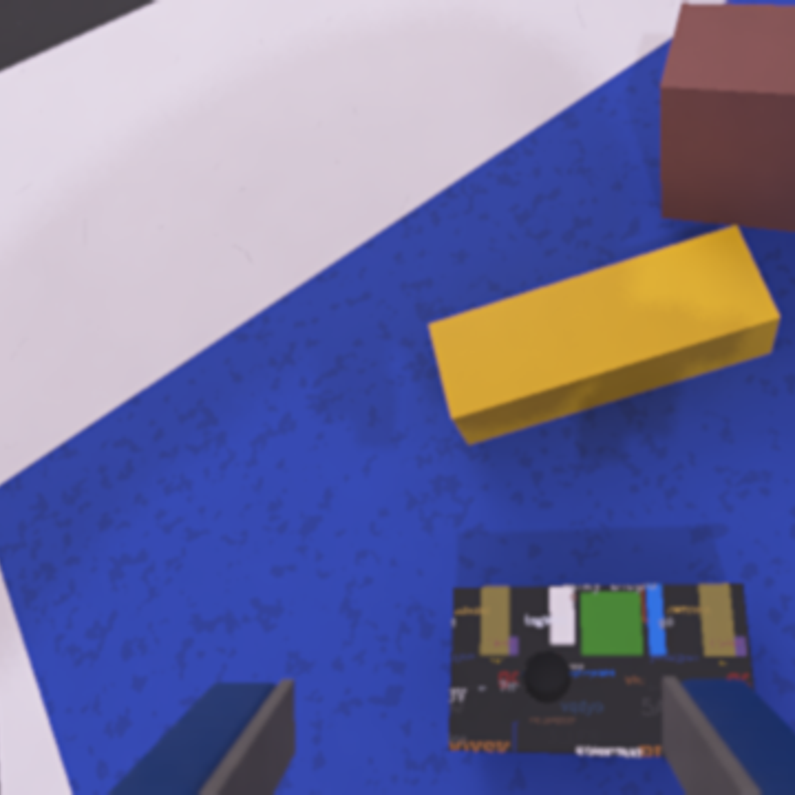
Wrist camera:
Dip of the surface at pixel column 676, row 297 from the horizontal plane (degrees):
0
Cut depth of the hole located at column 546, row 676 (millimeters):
5
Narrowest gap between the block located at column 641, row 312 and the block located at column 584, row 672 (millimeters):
58
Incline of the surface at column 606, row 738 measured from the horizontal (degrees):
0
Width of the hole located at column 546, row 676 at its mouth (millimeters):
14
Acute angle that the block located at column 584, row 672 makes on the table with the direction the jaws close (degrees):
2
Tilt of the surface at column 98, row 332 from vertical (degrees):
90
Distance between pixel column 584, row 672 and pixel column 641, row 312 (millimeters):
119
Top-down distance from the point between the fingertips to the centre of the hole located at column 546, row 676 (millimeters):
14
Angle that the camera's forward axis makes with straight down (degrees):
29
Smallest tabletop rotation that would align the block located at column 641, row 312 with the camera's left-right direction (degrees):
11
